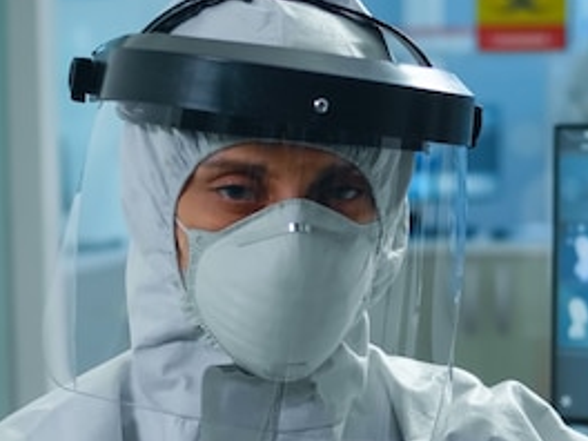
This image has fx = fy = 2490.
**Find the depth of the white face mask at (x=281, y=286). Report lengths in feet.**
5.8 feet

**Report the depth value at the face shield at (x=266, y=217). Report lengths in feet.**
5.8 feet

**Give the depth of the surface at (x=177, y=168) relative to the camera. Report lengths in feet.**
5.9 feet

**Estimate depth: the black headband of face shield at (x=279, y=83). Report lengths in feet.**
5.6 feet

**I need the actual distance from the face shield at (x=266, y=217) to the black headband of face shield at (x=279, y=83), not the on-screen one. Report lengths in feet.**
0.4 feet

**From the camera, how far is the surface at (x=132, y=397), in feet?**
6.0 feet

